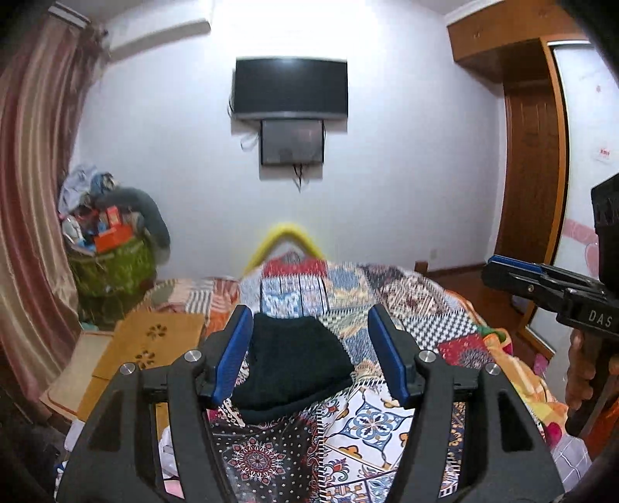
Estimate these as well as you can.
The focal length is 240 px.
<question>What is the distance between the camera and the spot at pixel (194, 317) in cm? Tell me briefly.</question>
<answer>Approximately 74 cm.</answer>
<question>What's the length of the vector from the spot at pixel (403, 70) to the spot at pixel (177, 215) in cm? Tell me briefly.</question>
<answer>Roughly 197 cm.</answer>
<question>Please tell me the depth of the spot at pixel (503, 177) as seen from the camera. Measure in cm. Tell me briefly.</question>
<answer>Maybe 174 cm.</answer>
